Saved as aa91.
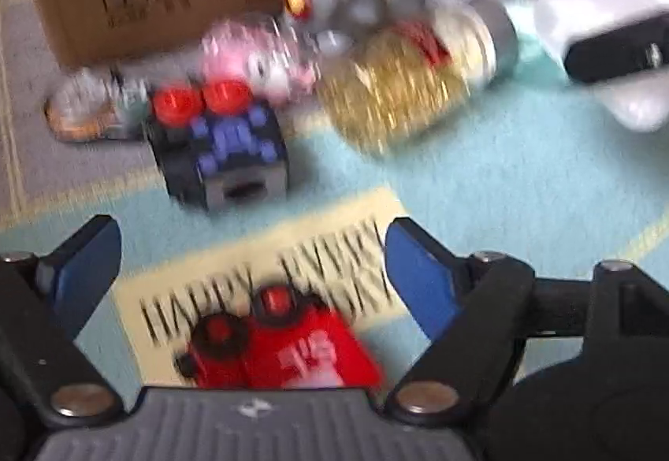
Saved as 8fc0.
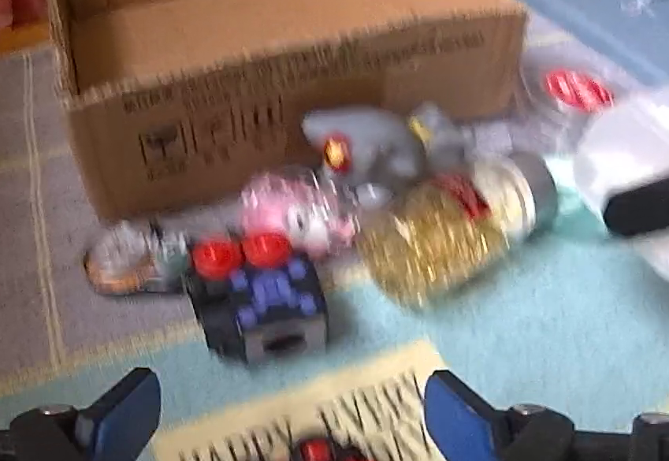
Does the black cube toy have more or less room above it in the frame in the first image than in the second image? less
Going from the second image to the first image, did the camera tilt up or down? down
